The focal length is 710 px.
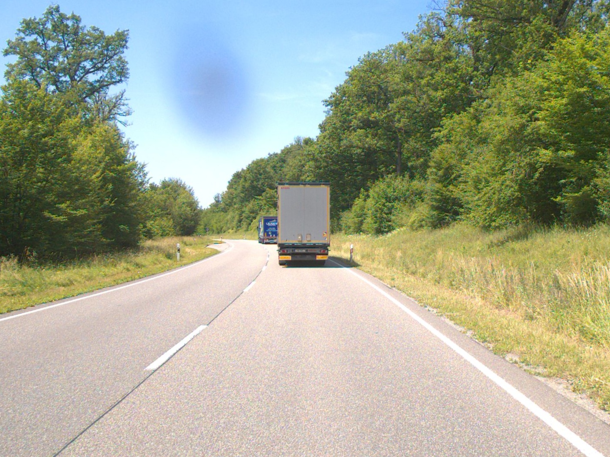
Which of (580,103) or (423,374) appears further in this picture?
(580,103)

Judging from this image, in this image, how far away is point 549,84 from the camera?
28.3m

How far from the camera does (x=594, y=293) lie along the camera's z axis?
38.1 feet

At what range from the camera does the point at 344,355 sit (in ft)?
29.7

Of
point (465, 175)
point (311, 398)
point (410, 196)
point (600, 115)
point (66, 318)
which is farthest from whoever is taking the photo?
point (410, 196)

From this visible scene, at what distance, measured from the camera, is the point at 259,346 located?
991 cm

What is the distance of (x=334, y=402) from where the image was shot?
21.5 ft

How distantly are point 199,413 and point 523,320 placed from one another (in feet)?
28.6

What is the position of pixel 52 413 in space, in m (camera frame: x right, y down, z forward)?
(-2.19, 1.52, 6.22)

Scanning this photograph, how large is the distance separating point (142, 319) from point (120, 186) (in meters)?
37.7

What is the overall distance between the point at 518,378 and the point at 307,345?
130 inches

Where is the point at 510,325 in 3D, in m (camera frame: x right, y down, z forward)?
(3.60, 1.62, 12.19)

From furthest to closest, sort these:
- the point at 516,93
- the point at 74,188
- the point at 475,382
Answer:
the point at 74,188
the point at 516,93
the point at 475,382

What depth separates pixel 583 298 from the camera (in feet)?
40.3

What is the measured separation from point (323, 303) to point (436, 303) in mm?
2611

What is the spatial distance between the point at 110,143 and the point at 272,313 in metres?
35.0

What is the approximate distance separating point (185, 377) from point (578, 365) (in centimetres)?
463

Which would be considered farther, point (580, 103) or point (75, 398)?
point (580, 103)

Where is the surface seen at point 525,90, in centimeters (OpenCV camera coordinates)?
(870, -518, 2748)

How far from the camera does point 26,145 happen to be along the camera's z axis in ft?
111

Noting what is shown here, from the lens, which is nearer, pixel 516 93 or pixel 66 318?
pixel 66 318

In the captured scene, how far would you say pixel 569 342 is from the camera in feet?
34.9

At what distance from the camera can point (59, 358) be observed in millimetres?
9008
